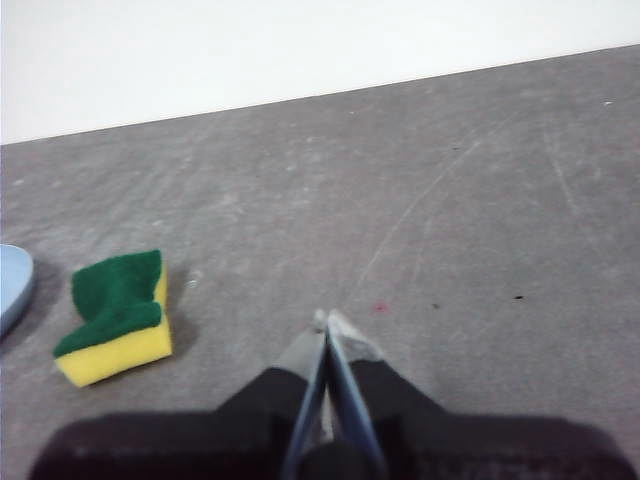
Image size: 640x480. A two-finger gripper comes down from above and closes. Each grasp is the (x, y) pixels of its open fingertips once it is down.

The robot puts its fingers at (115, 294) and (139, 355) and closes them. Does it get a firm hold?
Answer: No

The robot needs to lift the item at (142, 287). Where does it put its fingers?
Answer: [[66, 332], [180, 301]]

